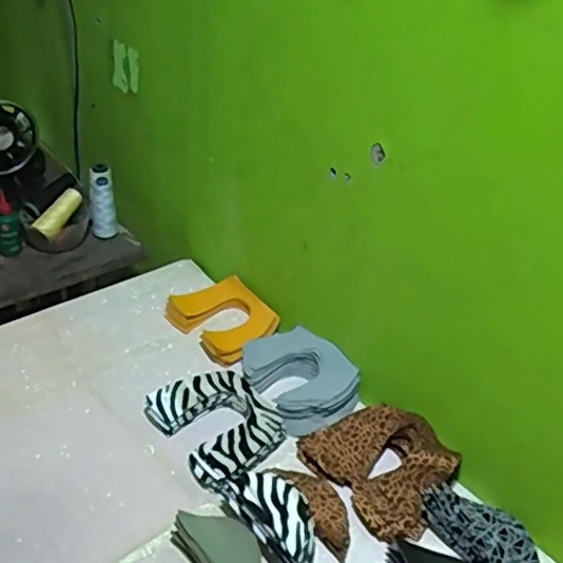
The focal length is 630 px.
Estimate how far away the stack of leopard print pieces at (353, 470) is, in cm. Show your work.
Edges: (310, 434), (416, 541)
Real size: about 17.8 cm
Size in the image = sqrt((416 - 310)^2 + (541 - 434)^2) = 151 px
Depth = focal length * real size / size in the image = 630 * 17.8 / 151 = 74.3 cm
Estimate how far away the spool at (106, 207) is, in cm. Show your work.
Edges: (97, 164), (107, 240)
Real size: about 14.2 cm
Size in the image = sqrt((107 - 97)^2 + (240 - 164)^2) = 77 px
Depth = focal length * real size / size in the image = 630 * 14.2 / 77 = 116.2 cm
